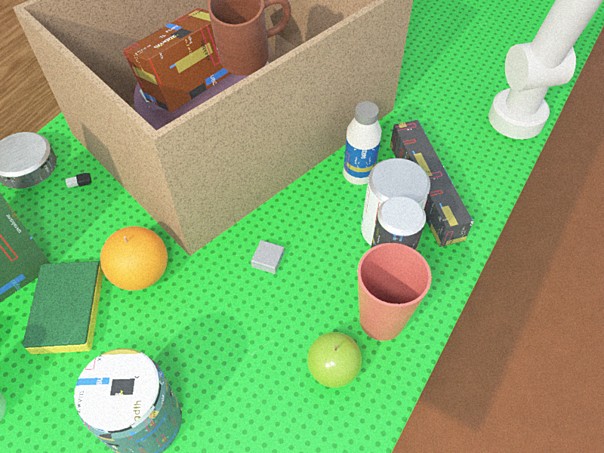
how far away is point column 140, row 366 from the camera in this shot
[centimeters]
Answer: 53.6
What's the depth to the mug seen at column 245, row 38? [centimeters]
Answer: 66.1
Which one is closer to the lens, the bottle seen at column 362, row 143 or the jar seen at column 128, row 402, in this image?
Answer: jar
how far away is the box seen at column 442, row 193 from the camera in this shot
[centimeters]
Answer: 74.4
Depth estimate for point column 33, row 312, please. [centimeters]
Answer: 66.8
Along the viewing direction, how far away is point column 378, row 324? [centimeters]
Answer: 63.0
closer one? point column 73, row 279 / point column 137, row 99
Answer: point column 73, row 279
Calculate the distance from the box seen at column 442, row 193 to the mug seen at column 245, row 38. [centimeters]
Answer: 31.8
